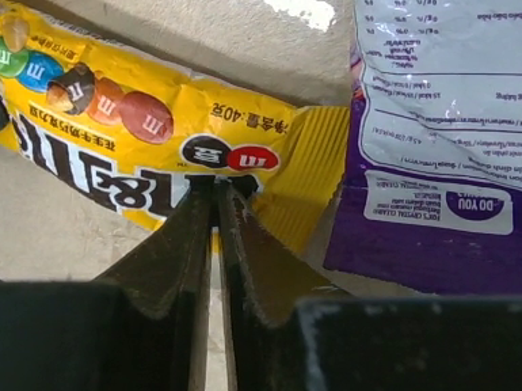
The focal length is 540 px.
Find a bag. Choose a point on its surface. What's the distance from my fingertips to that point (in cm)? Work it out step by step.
Where the fingertips would meet: at (214, 195), depth ≈ 14.9 cm
Bag: at (114, 129), depth ≈ 13.2 cm
Ahead = object depth - fingertip depth = 13.2 - 14.9 = -1.7 cm
Right of the fingertips ≈ -2.4 cm
Down from the fingertips ≈ -1.8 cm
Total distance = √(ahead² + right² + down²) = √((-1.7)² + (-2.4)² + (-1.8)²) = 3.4 cm
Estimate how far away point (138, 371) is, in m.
0.048
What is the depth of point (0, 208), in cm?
21.1
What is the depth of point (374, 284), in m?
0.127
